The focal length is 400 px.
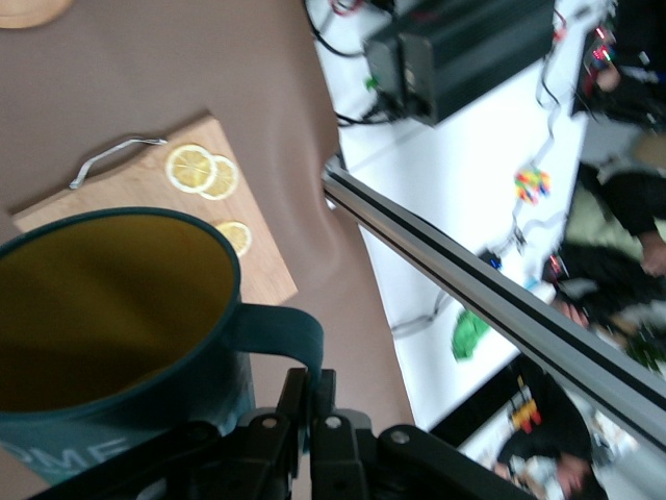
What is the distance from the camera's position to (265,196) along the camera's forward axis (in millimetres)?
573

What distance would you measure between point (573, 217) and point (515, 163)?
0.872m

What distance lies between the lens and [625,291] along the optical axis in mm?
1569

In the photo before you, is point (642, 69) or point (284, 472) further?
point (642, 69)

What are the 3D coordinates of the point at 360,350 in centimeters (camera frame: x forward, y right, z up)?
(94.6, 5.7, -22.5)

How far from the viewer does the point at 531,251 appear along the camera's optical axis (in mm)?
1208

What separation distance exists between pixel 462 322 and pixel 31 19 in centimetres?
111.6

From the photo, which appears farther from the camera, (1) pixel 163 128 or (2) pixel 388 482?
(1) pixel 163 128

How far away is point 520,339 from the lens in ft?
1.251

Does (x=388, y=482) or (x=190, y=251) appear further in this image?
(x=190, y=251)

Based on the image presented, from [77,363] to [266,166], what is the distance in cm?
43.0

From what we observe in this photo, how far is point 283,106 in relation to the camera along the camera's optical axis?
1.721 ft

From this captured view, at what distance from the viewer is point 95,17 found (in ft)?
1.247

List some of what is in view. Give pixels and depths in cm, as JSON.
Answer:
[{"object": "handle", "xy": [279, 331], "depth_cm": 12.7}]

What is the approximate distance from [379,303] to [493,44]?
54.0 centimetres

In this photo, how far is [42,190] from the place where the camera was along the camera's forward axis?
1.396 ft

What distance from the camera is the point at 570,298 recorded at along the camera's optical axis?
1.377m

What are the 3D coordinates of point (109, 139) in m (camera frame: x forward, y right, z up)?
(0.436, -0.247, 0.126)
